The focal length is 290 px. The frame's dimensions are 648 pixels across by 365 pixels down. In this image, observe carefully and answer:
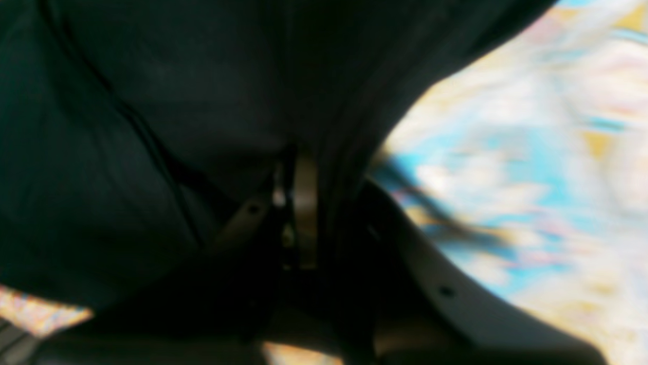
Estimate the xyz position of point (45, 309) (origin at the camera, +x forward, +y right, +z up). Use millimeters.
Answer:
(189, -187, -85)

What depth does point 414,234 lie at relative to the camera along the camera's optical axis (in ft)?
0.239

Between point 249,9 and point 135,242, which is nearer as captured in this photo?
point 249,9

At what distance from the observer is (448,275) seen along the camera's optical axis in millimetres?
60

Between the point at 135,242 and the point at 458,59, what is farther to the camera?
the point at 135,242

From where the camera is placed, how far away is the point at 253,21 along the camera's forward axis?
0.116 meters

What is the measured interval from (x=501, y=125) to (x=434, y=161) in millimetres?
29

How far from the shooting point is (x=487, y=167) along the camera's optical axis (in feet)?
0.407

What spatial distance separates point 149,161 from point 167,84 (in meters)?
0.038

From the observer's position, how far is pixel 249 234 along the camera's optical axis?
7.3 centimetres

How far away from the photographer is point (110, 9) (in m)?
0.123

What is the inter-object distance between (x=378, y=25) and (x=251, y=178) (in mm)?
82

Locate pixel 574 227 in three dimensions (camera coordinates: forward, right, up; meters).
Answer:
(0.124, 0.107, -0.019)

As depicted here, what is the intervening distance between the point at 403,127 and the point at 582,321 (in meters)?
0.124

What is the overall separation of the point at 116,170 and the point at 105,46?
0.057m

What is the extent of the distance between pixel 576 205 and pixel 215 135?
15.8 cm

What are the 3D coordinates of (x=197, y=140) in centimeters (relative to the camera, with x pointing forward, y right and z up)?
(13.3, -5.8, 1.9)

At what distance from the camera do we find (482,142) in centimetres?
12.2

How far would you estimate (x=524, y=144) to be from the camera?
0.390 feet

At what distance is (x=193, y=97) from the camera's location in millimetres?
128

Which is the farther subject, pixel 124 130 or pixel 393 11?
pixel 124 130
